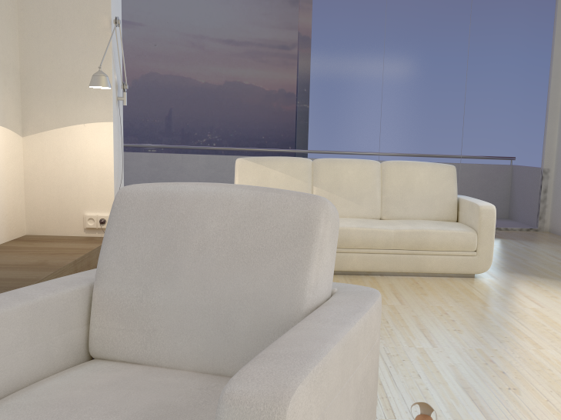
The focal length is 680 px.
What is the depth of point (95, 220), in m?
5.523
